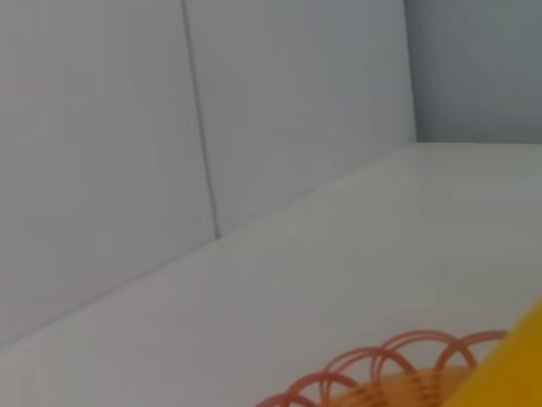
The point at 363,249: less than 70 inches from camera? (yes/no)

Yes.

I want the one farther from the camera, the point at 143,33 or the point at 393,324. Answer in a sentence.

The point at 143,33 lies farther out.

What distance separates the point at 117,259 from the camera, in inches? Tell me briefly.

Around 26.7 inches.

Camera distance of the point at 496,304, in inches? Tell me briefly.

Around 22.3 inches.

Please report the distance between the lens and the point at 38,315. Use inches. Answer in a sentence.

The point at 38,315 sits about 24.5 inches away.

